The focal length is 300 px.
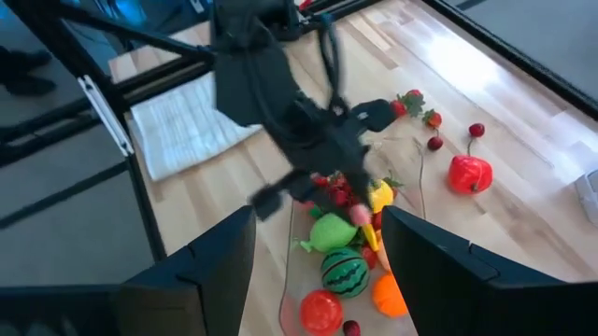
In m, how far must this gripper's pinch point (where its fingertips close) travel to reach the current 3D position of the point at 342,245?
0.323

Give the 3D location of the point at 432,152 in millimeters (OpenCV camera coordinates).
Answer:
(228, -23, 514)

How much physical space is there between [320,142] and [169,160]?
1.157 feet

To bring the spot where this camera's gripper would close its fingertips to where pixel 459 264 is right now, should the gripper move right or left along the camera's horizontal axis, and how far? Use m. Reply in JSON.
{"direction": "right", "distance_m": 0.024}

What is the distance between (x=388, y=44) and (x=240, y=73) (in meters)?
0.536

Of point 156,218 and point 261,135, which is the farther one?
point 261,135

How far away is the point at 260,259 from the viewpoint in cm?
45.0

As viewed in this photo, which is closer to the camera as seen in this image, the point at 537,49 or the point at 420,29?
the point at 420,29

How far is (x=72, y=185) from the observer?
1591mm

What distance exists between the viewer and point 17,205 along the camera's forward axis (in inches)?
61.31

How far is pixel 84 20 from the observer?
463 millimetres

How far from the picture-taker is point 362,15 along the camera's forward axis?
71.9 centimetres

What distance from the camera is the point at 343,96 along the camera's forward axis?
596mm

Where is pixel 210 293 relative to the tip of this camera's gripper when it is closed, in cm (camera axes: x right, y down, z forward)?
(-2.9, 0.8, -4.7)

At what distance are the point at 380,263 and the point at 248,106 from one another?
293 mm

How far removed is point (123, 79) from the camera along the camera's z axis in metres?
0.655

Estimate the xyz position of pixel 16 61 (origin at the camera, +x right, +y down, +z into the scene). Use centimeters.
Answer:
(-189.6, -70.6, 203.3)

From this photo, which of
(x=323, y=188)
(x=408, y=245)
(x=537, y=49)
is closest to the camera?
(x=408, y=245)

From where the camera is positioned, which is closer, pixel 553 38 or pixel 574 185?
pixel 574 185

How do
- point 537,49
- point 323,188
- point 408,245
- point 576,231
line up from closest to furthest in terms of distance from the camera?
point 408,245 → point 323,188 → point 576,231 → point 537,49

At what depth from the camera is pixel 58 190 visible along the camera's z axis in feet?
5.192

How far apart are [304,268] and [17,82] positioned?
2608 mm

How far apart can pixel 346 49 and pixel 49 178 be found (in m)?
1.773

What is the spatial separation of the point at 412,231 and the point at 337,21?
73.2 cm

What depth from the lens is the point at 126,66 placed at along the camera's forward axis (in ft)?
2.301

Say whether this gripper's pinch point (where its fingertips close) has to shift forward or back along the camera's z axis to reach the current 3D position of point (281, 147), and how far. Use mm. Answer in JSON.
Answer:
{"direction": "forward", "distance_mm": 195}

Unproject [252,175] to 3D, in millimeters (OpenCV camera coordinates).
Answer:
(-77, 15, 523)
